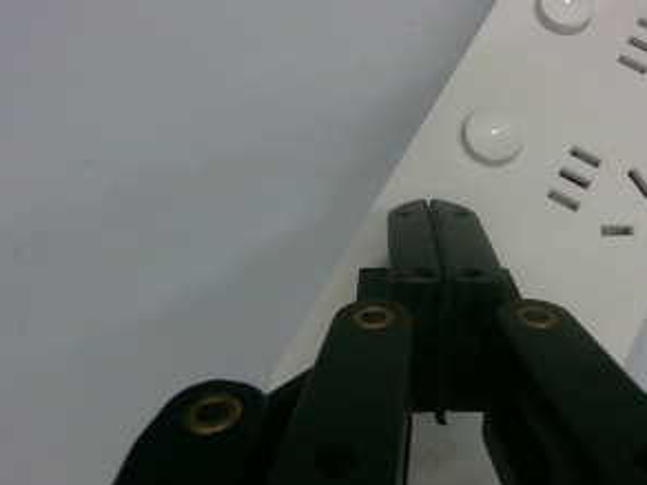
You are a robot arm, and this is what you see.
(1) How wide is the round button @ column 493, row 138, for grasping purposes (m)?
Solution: Around 0.014 m.
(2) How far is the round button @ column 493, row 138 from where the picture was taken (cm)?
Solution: Around 11.7 cm.
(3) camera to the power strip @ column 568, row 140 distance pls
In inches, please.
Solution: Around 4.6 in.
